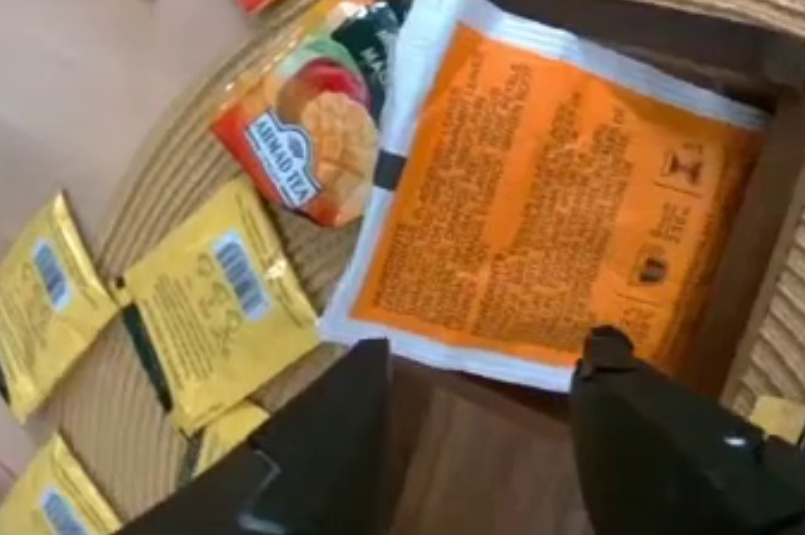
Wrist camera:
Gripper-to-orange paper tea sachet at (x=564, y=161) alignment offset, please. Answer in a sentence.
The in-plane displacement between the gripper axis and the orange paper tea sachet at (x=564, y=161) amounts to 1.6 centimetres right and 2.0 centimetres up.

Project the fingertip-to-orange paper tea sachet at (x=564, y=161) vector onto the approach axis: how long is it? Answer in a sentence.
The axial distance from the jaws to the orange paper tea sachet at (x=564, y=161) is 4.3 centimetres.

